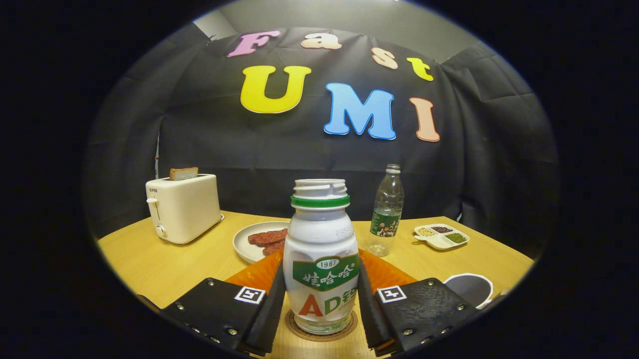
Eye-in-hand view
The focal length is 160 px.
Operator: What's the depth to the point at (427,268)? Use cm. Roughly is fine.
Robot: 24cm
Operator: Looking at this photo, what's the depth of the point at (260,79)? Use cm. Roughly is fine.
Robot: 55cm
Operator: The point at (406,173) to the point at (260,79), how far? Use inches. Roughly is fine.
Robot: 35in
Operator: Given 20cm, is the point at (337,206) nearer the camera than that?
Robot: Yes
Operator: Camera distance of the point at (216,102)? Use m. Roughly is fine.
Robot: 0.52m
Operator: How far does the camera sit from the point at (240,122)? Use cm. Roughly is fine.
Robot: 57cm
